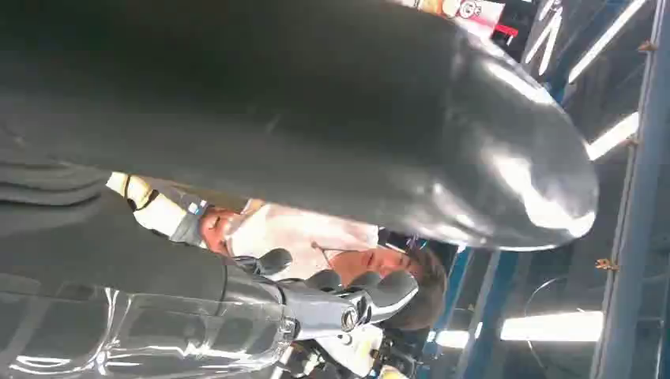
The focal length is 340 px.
The nearer to the camera, of the point at x=629, y=335 and the point at x=479, y=351, is the point at x=629, y=335.
Of the two, the point at x=472, y=363 and the point at x=644, y=239, the farther is the point at x=472, y=363.
Seen from the camera, the point at x=632, y=318 lies at a depth of 6.5 feet.
The distance between the lens and the point at x=395, y=350 is 6.7 feet.
The point at x=486, y=354 is at a depth of 12.1 feet.
The Euclidean distance from the point at x=629, y=335 to the point at x=472, y=363 measures 6.6 feet.
